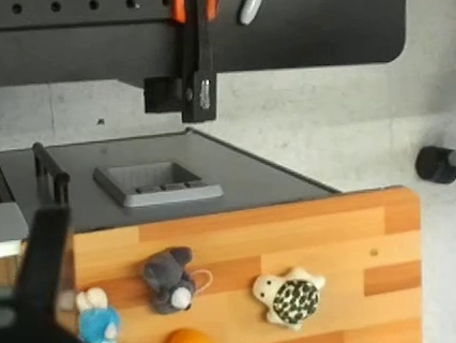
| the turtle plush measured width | 6.8cm |
